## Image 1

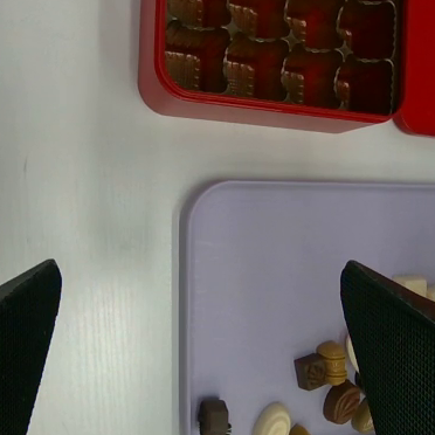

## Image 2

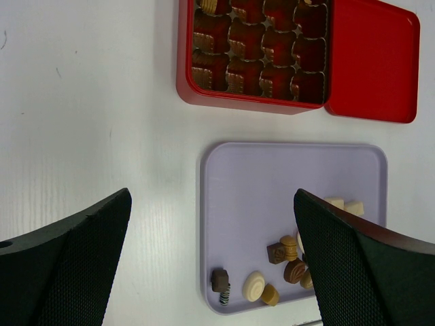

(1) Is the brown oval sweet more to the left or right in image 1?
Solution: Right
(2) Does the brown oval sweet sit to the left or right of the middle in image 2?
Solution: Right
